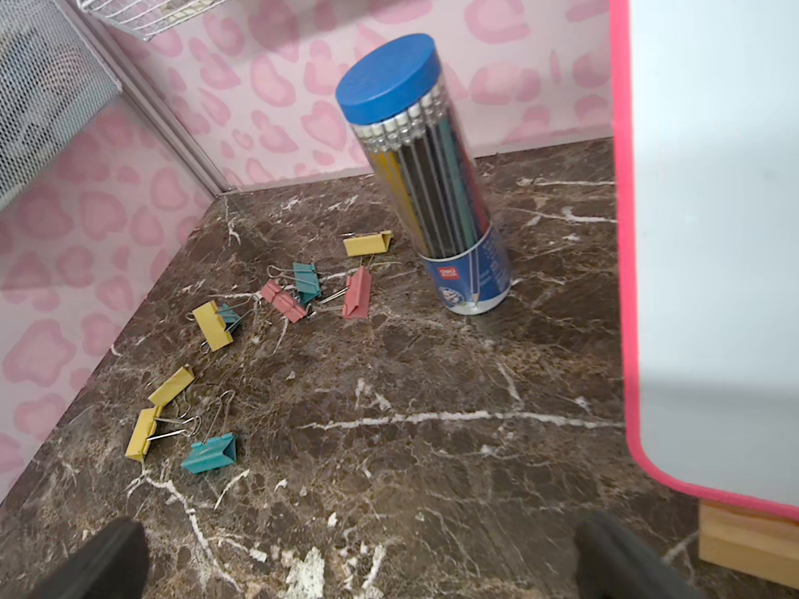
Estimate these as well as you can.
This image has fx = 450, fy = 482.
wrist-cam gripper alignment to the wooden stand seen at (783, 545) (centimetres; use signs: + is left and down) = [-17, 8]
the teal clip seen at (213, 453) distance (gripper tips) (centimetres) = 36
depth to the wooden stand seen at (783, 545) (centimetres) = 18
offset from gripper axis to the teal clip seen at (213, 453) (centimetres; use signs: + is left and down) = [13, 23]
